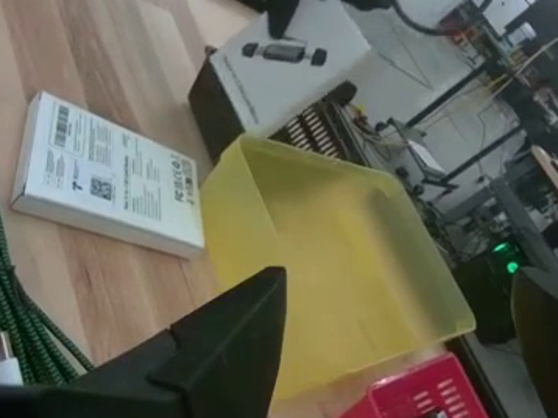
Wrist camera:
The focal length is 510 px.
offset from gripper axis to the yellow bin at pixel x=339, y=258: left 3 centimeters and down 18 centimeters
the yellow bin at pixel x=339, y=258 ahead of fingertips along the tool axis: 36 centimeters
